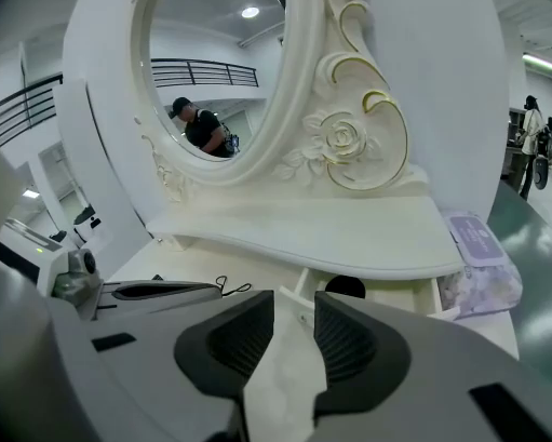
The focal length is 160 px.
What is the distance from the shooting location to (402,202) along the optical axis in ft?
0.621

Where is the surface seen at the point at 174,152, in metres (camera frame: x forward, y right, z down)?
(0.377, -0.270, -0.173)

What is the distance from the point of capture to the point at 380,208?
0.648 ft

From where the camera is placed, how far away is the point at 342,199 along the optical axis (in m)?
0.245

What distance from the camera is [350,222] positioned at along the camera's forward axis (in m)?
0.197

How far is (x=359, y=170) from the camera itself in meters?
0.204

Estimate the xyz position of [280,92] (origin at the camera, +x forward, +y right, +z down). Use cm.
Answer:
(18.1, 0.2, -17.0)

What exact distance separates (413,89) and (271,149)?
22.1 centimetres

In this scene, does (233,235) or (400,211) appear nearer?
(400,211)

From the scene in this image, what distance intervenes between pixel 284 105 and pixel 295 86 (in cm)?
2.8

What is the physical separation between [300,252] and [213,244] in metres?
0.323

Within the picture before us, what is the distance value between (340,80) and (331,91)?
0.72 inches

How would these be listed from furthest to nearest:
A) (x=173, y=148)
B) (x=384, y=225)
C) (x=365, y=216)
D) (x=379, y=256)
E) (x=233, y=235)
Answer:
1. (x=173, y=148)
2. (x=233, y=235)
3. (x=365, y=216)
4. (x=384, y=225)
5. (x=379, y=256)

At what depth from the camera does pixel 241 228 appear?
269mm

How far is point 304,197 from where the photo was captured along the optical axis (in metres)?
0.283

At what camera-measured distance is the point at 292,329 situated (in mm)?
195

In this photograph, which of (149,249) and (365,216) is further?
(149,249)

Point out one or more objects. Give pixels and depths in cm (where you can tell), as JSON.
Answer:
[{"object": "small drawer", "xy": [403, 296], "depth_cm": 15.6}, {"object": "purple wipes pack", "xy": [480, 260]}]
